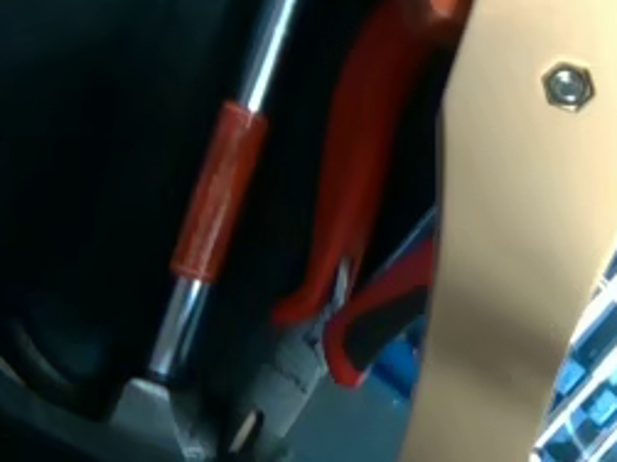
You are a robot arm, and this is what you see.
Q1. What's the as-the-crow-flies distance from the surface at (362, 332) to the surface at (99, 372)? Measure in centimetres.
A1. 6.1cm

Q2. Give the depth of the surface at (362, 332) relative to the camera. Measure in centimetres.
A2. 14.9cm

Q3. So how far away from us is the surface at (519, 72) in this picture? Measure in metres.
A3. 0.079m

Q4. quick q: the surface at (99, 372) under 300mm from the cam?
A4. Yes

